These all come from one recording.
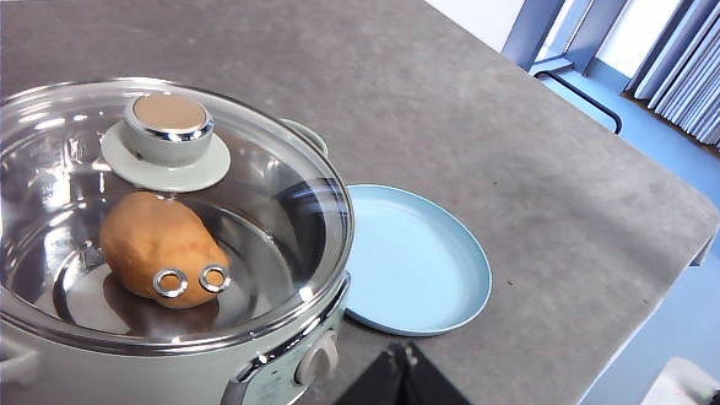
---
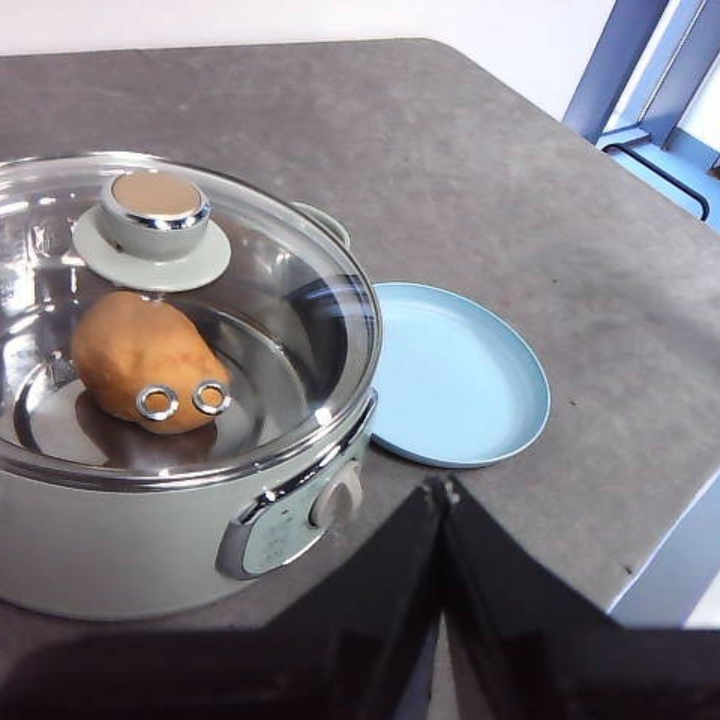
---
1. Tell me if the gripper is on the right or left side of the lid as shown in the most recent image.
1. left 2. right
2
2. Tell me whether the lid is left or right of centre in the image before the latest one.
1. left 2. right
1
